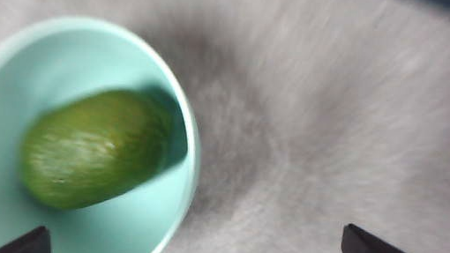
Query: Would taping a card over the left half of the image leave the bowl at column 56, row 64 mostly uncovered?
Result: no
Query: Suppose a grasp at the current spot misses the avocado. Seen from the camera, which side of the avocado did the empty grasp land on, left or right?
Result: right
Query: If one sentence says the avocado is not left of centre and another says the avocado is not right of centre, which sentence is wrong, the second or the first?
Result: the first
